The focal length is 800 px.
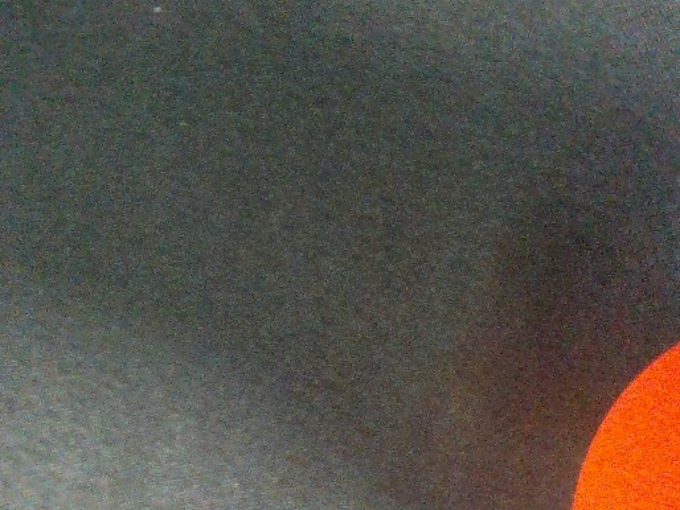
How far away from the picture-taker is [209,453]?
12.6 centimetres

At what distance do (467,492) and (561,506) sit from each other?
0.015 m

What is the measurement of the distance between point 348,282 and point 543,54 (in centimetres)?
4.7

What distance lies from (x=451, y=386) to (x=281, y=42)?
60 millimetres

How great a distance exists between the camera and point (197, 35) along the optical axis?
12.7cm

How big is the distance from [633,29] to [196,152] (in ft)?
0.232

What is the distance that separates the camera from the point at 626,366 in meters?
0.127

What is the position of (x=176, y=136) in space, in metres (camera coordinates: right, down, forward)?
(-0.026, -0.019, 0.127)

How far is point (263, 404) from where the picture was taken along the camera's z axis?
0.126 metres

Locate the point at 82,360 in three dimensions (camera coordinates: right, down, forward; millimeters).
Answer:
(-41, 17, 126)

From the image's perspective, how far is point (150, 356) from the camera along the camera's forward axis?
0.414ft

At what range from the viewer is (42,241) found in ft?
0.415

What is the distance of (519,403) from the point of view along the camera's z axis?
127 millimetres

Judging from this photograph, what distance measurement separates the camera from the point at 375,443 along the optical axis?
0.414ft

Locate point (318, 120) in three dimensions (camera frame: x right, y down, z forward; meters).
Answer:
(-0.003, -0.021, 0.127)

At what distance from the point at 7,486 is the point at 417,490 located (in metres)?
0.064

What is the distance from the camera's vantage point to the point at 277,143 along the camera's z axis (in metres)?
0.127
